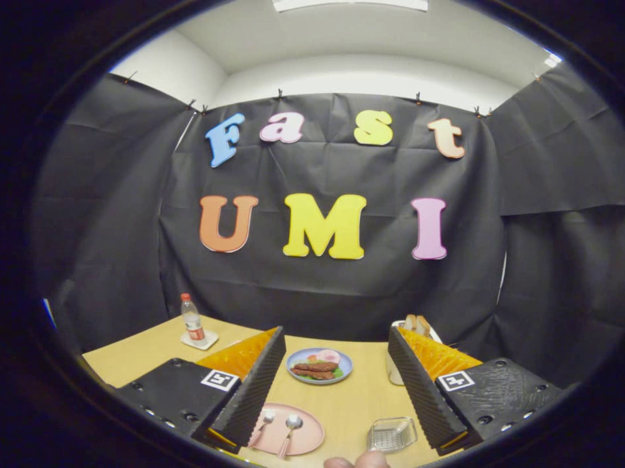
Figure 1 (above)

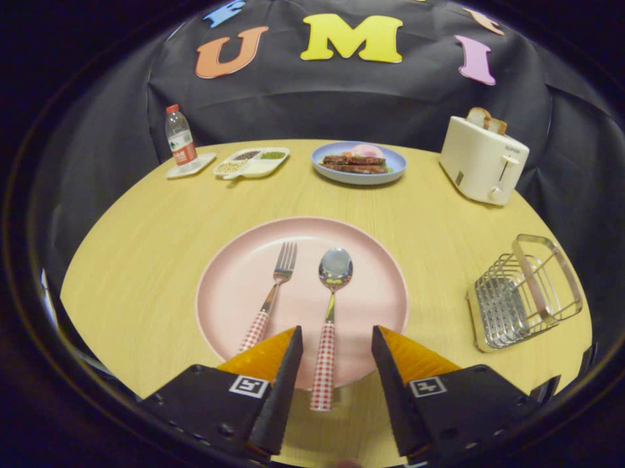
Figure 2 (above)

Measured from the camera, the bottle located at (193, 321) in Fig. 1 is 53.1 centimeters away.
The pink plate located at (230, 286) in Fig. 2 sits 19.8 centimeters from the camera.
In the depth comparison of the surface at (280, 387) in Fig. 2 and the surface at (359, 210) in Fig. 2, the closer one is the surface at (280, 387) in Fig. 2.
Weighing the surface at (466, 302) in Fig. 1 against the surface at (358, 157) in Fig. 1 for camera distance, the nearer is the surface at (466, 302) in Fig. 1.
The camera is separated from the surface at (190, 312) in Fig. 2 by 17.8 centimeters.
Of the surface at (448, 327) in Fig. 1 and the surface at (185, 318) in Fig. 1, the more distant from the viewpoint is the surface at (448, 327) in Fig. 1.
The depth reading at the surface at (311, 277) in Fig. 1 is 84.6 centimeters.
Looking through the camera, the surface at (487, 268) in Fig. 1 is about 67.4 centimeters away.
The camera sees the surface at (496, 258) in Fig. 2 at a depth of 20.5 centimeters.
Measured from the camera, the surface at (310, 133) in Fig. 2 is 63.5 centimeters away.
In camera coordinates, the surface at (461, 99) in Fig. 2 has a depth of 42.0 centimeters.
